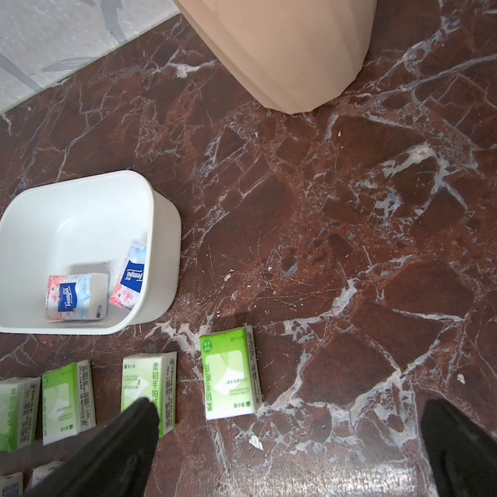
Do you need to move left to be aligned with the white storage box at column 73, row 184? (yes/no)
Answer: yes
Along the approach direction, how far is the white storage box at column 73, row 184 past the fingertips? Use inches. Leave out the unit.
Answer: 10.3
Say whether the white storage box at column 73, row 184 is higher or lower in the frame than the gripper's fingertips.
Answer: higher
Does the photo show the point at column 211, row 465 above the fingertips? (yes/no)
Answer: no
